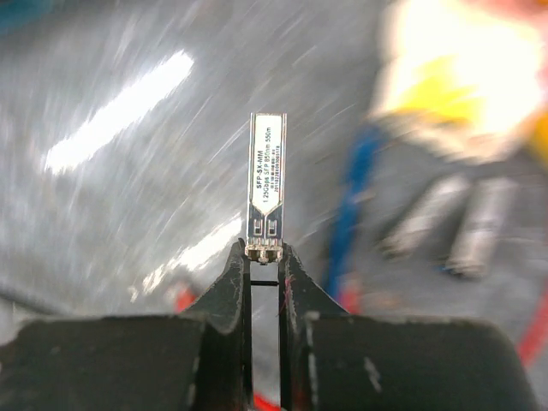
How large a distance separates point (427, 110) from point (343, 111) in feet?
0.155

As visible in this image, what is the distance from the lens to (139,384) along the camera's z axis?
0.030m

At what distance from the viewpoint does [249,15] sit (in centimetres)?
17.8

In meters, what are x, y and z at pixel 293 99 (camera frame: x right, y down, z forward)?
(0.011, -0.058, 0.184)

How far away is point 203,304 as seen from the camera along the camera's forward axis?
0.276ft

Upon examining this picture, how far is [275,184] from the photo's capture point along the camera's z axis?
0.417 feet

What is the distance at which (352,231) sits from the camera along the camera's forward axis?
19.6 centimetres

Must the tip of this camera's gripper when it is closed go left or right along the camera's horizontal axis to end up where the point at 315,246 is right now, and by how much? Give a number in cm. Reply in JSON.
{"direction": "right", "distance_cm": 2.7}

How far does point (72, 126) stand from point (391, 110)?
0.570 ft

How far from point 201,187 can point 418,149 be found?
0.408 feet

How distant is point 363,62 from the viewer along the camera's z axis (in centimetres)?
18.0

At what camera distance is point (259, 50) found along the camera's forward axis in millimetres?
180

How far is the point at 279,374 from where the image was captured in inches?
8.07

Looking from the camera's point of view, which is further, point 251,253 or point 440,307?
point 440,307

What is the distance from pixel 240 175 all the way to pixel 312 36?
0.085 metres

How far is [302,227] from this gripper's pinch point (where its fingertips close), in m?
0.051

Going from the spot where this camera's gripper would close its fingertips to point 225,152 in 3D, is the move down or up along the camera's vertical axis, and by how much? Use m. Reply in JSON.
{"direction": "up", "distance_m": 0.051}

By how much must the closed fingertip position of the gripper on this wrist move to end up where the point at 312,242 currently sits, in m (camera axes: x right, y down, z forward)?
(0.026, 0.001, 0.048)

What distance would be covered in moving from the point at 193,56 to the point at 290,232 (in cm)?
11.2

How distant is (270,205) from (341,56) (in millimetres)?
104

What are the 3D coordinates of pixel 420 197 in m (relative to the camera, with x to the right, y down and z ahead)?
(0.085, -0.005, 0.192)

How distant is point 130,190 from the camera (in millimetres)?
194

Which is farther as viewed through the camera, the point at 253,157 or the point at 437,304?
the point at 437,304

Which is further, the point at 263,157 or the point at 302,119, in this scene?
the point at 302,119

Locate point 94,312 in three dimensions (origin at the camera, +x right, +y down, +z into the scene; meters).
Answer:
(-0.111, 0.066, 0.207)
